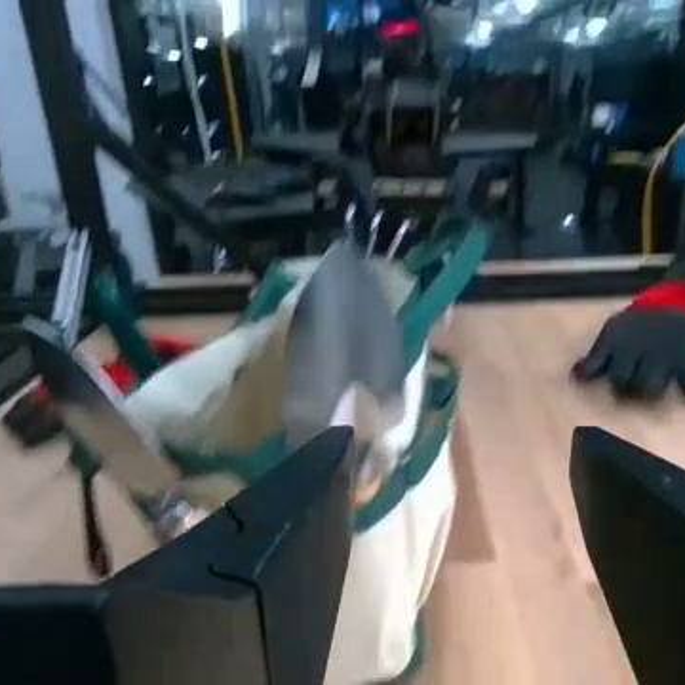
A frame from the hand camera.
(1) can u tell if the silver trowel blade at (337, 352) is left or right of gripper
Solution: Left.
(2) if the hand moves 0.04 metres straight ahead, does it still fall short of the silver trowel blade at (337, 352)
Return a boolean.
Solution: True
